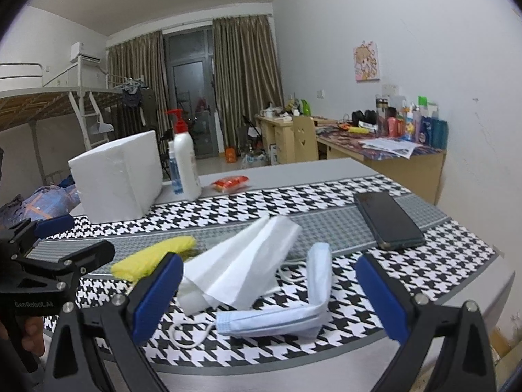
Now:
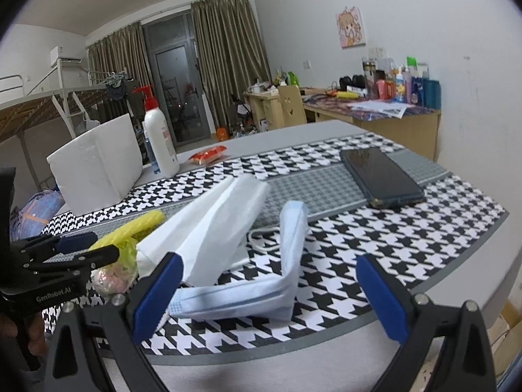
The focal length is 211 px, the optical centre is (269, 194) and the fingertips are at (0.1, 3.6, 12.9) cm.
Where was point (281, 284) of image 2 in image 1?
[317, 310]
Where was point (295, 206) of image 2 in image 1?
[323, 248]
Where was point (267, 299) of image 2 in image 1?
[305, 321]
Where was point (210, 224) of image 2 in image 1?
[253, 258]
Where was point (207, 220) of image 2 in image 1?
[249, 254]
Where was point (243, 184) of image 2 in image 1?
[280, 225]
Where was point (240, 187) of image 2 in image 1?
[278, 227]
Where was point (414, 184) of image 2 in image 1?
[416, 229]
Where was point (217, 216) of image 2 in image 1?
[259, 252]
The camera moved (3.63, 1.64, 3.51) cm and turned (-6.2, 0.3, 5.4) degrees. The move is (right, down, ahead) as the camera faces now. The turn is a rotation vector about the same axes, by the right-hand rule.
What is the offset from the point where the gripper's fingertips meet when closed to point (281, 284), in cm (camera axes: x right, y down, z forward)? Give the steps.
In image 1: (317, 310)
Lens distortion: too large to triangulate
Depth by eye ≈ 11.0 cm
Right of the camera ≈ 0.7 cm
Down from the camera ≈ 5.0 cm
From the fingertips = (right, down, depth) − fingertips = (0.7, 5.0, 11.0) − (0.1, 3.6, 12.9) = (0.6, 1.4, -1.9) cm
Is that point where the fingertips would close? yes
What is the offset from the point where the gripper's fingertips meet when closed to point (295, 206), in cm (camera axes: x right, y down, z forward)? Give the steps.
In image 1: (323, 248)
Lens distortion: too large to triangulate
Depth by eye ≈ 17.5 cm
Right of the camera = (x − centre x) × depth / focal length = (295 − 269) × 17.5 / 211 = 2.2 cm
Down from the camera = (y − centre y) × depth / focal length = (206 − 194) × 17.5 / 211 = 1.0 cm
From the fingertips = (right, down, depth) − fingertips = (2.2, 1.0, 17.5) − (0.1, 3.6, 12.9) = (2.1, -2.6, 4.6) cm
Is that point where the fingertips would close? no
